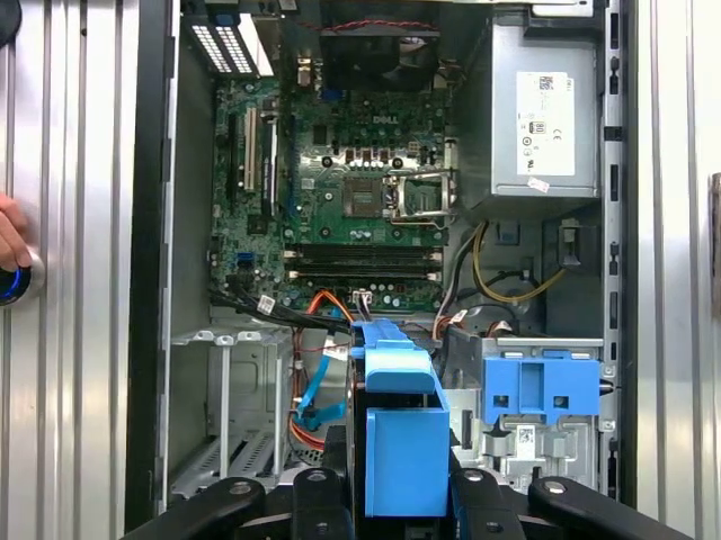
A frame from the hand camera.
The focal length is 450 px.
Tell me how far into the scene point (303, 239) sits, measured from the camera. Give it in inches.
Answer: The camera is 18.5 in from point (303, 239).
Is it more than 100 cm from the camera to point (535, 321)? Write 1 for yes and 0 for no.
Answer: 0
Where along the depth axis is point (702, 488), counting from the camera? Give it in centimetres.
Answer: Point (702, 488) sits about 48.3 cm away.
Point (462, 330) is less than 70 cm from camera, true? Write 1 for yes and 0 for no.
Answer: 1
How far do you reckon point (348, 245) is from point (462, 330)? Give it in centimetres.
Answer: ~15.5 cm
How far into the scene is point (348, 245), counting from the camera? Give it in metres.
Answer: Maybe 0.465 m.
